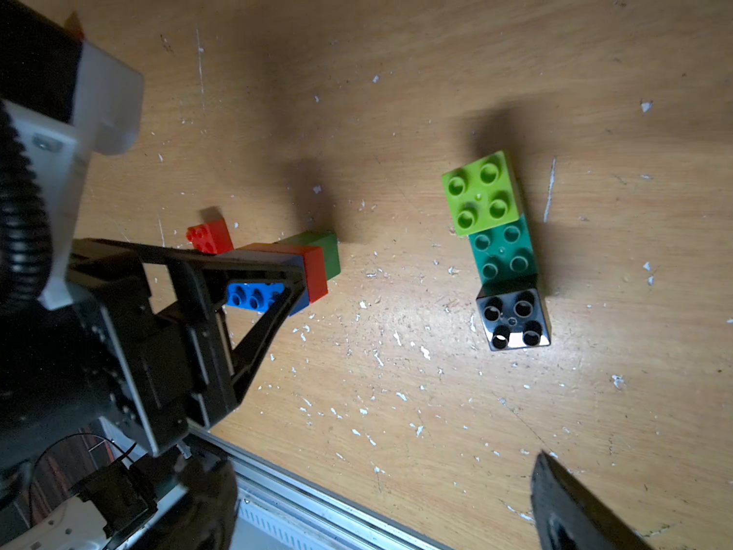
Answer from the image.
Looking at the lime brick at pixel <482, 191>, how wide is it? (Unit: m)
Something like 0.032 metres.
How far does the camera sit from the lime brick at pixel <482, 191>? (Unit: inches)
It's about 6.2 inches away.
